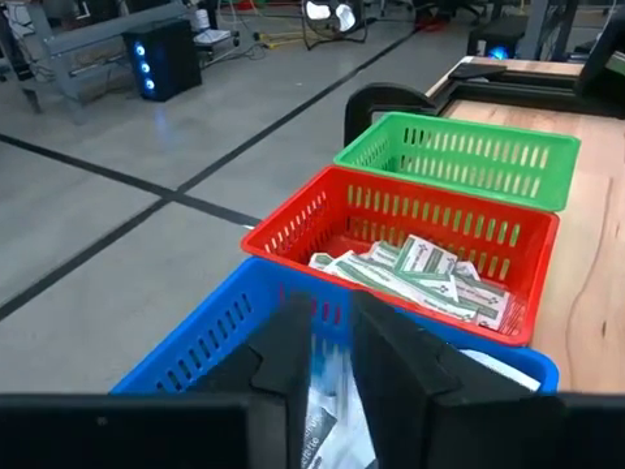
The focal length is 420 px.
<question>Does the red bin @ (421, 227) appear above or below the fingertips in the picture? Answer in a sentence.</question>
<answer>In the picture, the red bin @ (421, 227) is above the fingertips.</answer>
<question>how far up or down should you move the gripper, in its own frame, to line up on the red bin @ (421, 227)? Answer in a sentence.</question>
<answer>Go 37 millimeters down.</answer>
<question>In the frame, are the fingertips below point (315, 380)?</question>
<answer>No.</answer>
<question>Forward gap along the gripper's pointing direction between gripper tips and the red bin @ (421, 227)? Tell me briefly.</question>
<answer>Approximately 183 millimeters.</answer>
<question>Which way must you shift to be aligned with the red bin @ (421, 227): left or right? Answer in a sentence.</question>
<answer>I'm going with right.</answer>
